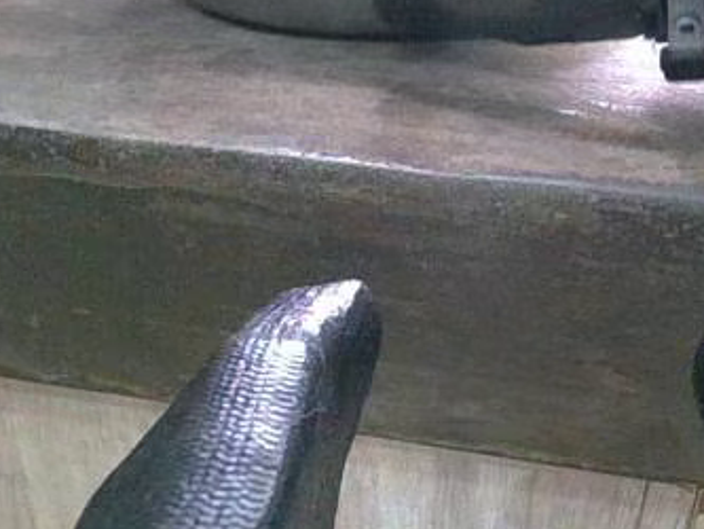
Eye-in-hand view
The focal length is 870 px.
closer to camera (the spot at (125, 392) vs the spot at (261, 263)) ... The spot at (261, 263)
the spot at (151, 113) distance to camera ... 8 in
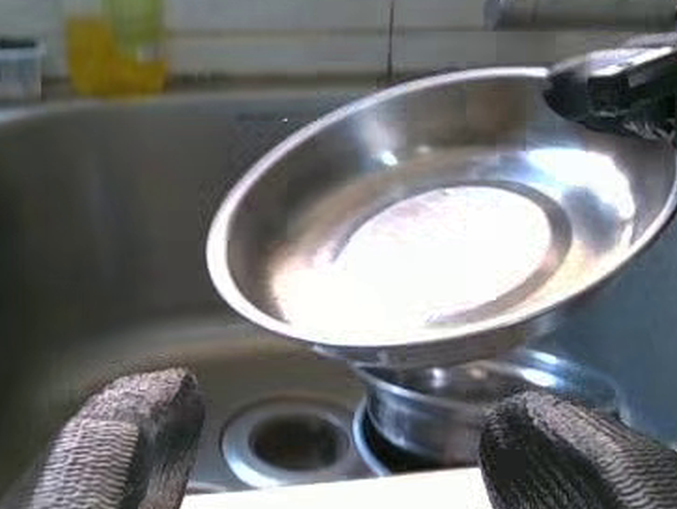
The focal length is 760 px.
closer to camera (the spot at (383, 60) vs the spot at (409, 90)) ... The spot at (409, 90)
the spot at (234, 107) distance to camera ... 22 in
